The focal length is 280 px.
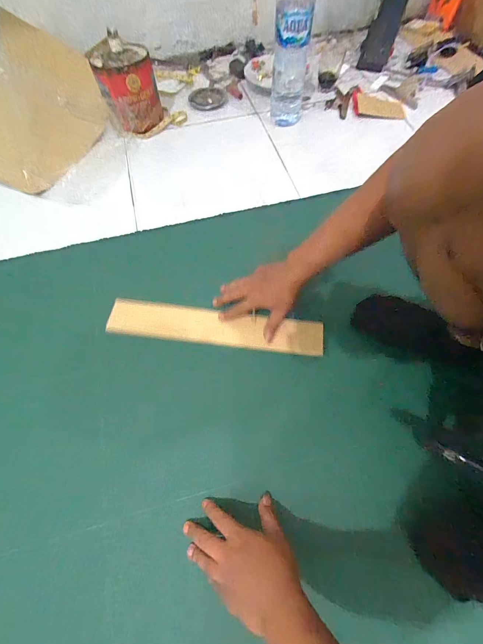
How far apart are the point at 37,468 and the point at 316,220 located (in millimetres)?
800

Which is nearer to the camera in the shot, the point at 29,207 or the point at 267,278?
the point at 267,278

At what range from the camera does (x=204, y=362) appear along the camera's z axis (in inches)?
27.63

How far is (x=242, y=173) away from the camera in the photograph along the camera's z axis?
3.216 feet

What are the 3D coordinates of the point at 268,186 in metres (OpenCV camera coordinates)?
(0.099, -0.493, 1.014)

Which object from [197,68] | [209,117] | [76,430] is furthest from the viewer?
[197,68]

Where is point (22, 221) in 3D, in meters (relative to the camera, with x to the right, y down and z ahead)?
(-0.525, -0.240, 0.662)

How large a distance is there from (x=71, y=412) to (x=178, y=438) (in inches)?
9.07

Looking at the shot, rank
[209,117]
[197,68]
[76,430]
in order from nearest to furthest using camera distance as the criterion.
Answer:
[76,430], [209,117], [197,68]

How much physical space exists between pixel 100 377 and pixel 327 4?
4.191 ft

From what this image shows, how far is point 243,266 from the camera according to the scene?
74.9 cm

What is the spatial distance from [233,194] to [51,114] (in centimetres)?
58.2

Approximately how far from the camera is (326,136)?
0.84 meters

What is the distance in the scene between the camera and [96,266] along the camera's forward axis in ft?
2.07

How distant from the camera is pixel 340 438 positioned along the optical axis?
0.49m

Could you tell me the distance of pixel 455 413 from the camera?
435mm

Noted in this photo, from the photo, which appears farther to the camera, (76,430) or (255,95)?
(255,95)

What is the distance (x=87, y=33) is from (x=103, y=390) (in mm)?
1167

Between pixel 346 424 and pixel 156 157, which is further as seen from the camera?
pixel 156 157

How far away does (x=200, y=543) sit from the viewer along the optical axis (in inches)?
14.04

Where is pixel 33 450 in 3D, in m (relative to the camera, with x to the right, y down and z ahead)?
(-0.397, 0.246, 0.525)

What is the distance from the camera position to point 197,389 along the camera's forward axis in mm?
679

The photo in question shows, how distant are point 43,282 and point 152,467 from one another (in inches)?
18.22
